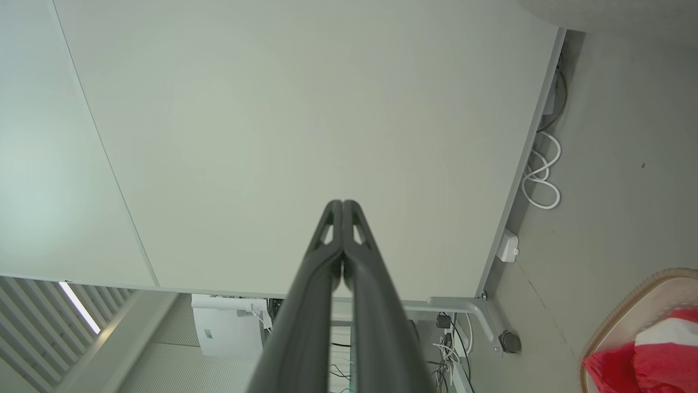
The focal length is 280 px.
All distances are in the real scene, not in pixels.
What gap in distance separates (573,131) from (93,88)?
3.865ft

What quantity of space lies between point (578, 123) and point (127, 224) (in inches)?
51.00

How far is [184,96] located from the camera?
665mm

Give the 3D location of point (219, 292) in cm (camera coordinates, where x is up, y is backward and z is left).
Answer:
(-35.9, -101.5, 48.2)

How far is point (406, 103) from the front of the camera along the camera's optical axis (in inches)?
26.18

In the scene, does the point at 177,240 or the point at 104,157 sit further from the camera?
the point at 177,240

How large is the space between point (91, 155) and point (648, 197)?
1293 millimetres

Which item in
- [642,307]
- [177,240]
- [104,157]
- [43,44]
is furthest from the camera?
[177,240]

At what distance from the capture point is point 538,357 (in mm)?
748

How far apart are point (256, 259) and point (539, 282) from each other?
0.857m

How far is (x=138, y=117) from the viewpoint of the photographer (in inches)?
27.15

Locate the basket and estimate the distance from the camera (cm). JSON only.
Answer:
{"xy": [635, 309], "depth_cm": 34.6}

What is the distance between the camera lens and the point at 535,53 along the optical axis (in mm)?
604

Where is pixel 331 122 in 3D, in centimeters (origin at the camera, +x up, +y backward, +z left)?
(18.7, -69.3, 4.6)

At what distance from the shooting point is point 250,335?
1.248 metres

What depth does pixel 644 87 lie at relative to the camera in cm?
46.9

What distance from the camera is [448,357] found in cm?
138.7

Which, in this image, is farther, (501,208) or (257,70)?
(501,208)
